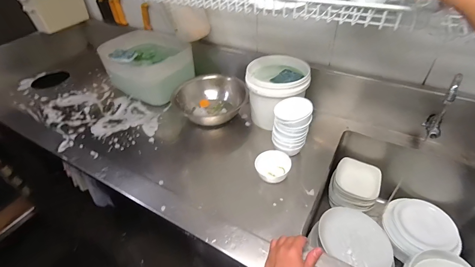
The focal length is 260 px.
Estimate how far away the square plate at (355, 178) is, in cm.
94.6
